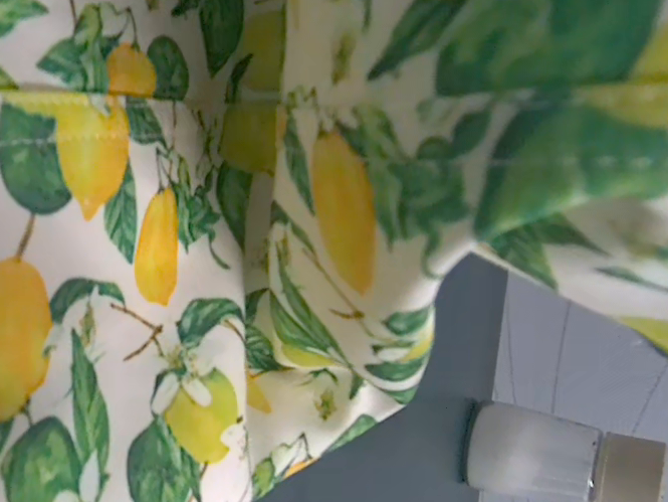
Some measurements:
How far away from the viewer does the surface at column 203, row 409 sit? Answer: Somewhere near 0.163 m.
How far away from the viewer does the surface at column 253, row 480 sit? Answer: Somewhere near 0.194 m.
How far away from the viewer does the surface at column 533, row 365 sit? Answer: Somewhere near 0.636 m.
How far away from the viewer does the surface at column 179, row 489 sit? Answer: Somewhere near 0.157 m.
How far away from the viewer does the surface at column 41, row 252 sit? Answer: Somewhere near 0.113 m.
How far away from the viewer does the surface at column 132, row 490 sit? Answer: Somewhere near 0.138 m.
